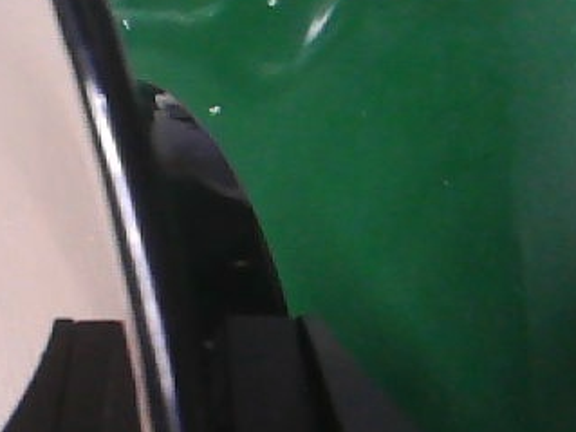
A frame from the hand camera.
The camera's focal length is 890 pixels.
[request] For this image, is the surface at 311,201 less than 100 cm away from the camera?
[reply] yep
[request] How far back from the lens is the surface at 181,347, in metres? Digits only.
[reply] 0.096
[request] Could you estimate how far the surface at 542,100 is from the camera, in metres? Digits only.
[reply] 0.425
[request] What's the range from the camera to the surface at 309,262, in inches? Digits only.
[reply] 21.2
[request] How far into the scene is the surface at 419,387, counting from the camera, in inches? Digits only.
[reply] 18.0
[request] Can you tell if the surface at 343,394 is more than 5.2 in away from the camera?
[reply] nope
